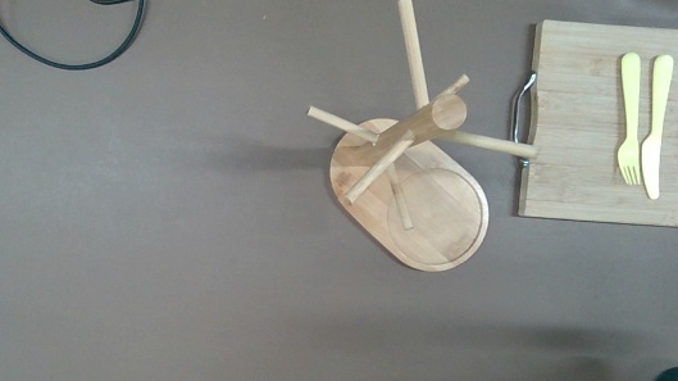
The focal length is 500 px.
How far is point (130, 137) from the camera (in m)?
0.61
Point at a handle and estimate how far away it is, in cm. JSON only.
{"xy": [631, 60], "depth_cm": 60.0}
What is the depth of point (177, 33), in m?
0.60
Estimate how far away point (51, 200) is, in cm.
61.5
